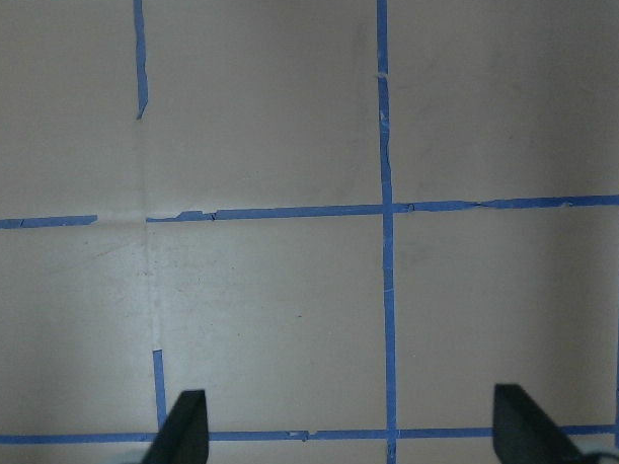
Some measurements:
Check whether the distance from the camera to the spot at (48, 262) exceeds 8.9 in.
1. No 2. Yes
2
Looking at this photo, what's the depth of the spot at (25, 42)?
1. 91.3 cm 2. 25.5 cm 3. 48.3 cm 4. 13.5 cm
3
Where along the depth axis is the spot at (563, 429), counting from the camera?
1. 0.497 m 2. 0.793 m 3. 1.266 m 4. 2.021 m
1
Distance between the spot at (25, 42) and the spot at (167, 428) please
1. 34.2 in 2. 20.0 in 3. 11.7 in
2
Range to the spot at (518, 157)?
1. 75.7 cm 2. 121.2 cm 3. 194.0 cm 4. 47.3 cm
4
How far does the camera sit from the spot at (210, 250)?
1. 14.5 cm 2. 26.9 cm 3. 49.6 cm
3
